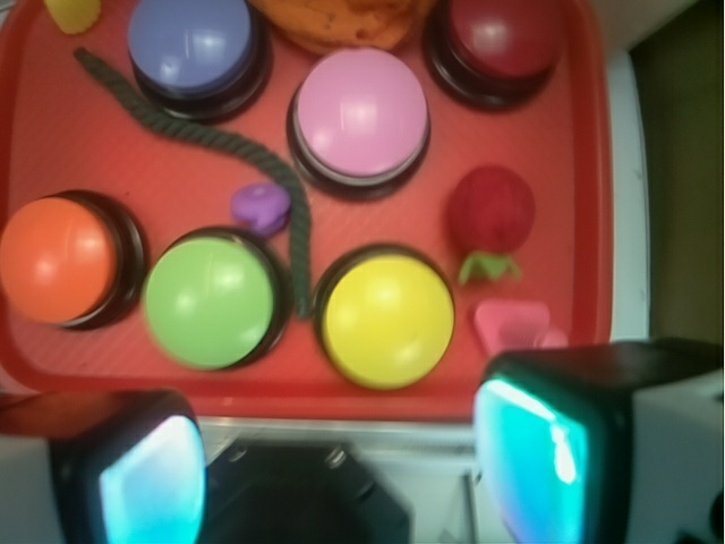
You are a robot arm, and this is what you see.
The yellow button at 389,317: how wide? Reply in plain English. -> Width-wise, the yellow button at 389,317 comes in at 2.9 inches.
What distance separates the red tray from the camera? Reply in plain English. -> The red tray has a depth from the camera of 9.0 inches.
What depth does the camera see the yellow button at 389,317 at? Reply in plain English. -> The z-distance from the camera to the yellow button at 389,317 is 7.8 inches.
